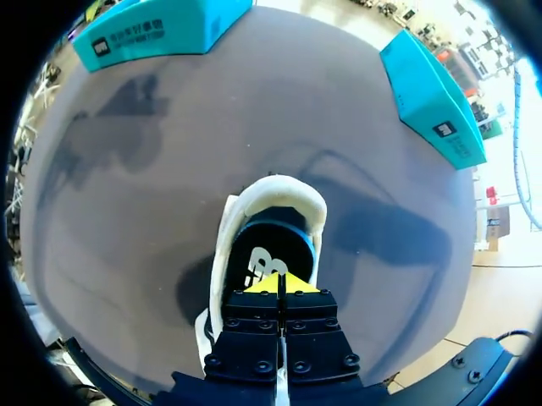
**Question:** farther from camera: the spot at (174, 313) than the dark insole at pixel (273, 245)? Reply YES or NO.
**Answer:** YES

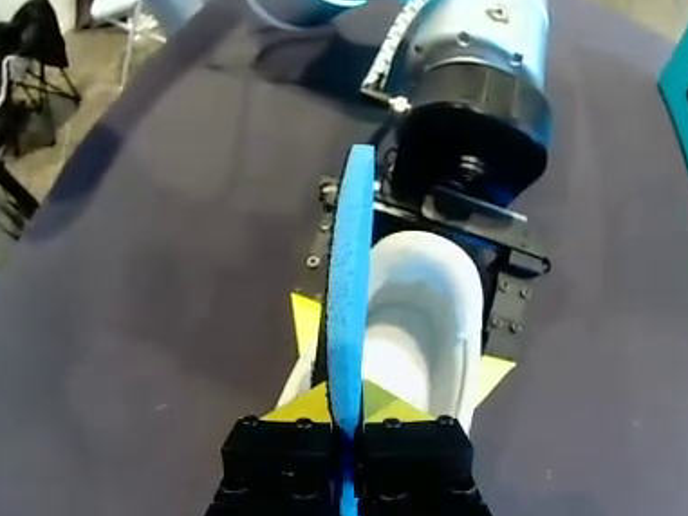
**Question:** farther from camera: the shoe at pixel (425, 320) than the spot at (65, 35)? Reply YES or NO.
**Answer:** NO

